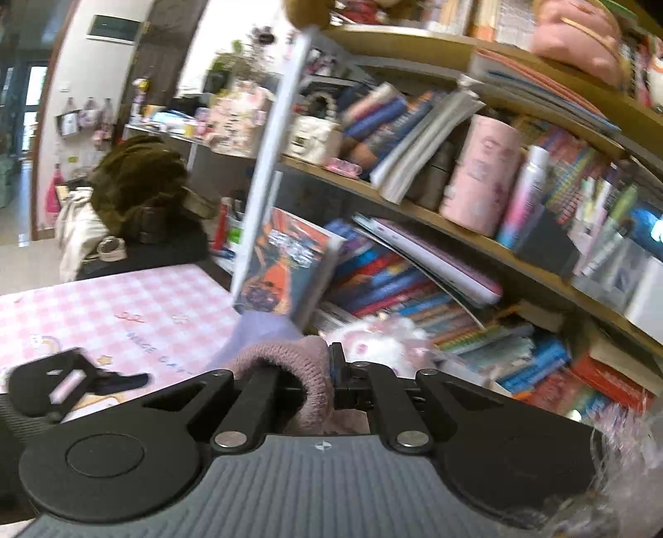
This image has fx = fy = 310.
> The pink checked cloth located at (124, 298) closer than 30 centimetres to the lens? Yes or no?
no
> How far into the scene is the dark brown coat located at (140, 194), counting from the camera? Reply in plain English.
The camera is 66.5 centimetres from the dark brown coat located at (140, 194).
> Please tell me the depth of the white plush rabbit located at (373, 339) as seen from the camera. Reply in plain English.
About 43.2 centimetres from the camera.
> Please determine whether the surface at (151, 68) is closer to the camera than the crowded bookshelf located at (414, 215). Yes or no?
no
